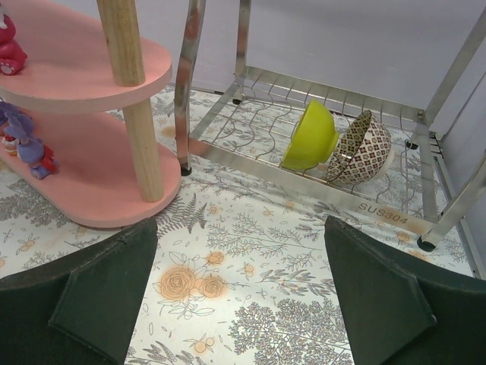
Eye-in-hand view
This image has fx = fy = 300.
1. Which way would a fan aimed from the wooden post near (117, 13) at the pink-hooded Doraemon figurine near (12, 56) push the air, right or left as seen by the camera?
left
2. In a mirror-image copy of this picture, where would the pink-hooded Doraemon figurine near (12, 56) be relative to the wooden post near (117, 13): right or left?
right
